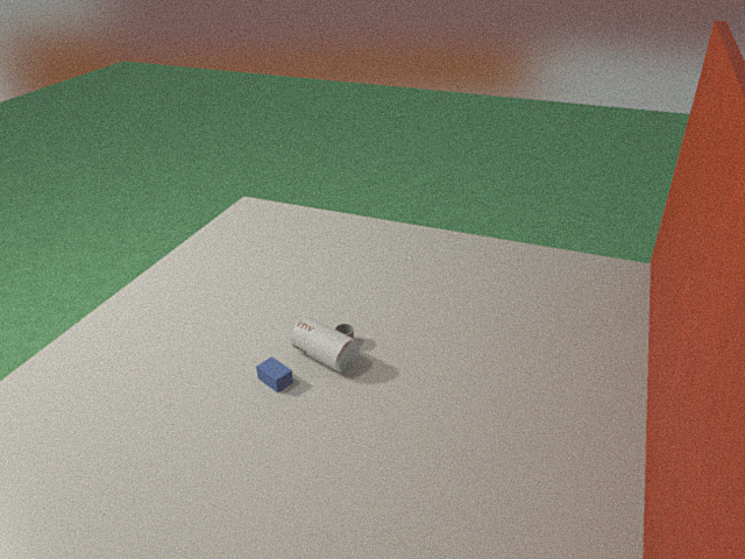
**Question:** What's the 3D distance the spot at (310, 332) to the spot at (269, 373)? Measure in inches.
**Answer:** 4.3 inches

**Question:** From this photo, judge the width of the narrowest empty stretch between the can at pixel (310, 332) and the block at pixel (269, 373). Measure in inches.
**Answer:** 2.0 inches

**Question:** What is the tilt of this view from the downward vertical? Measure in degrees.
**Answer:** 58 degrees

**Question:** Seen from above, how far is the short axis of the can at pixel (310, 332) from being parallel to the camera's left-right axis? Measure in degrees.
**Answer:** 51 degrees

